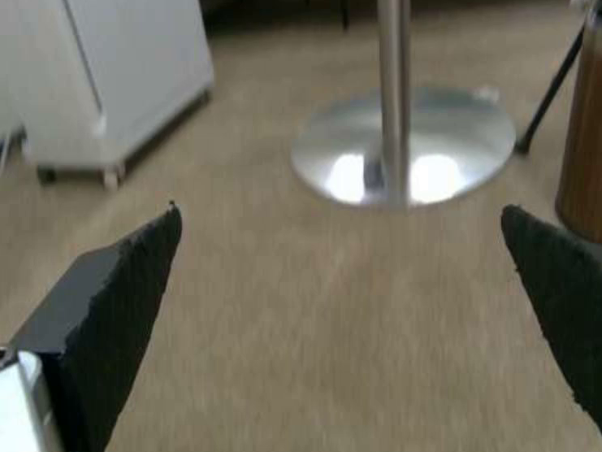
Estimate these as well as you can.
far object the spot at (421, 281) vs the spot at (162, 190): the spot at (162, 190)
depth difference (the spot at (329, 317) farther than the spot at (344, 428)): 131 mm
the spot at (344, 428) to the spot at (257, 171) dist: 606 mm
more remote of the spot at (238, 97) and the spot at (257, 171): the spot at (238, 97)
direct distance the spot at (238, 97)–the spot at (421, 281): 970 mm
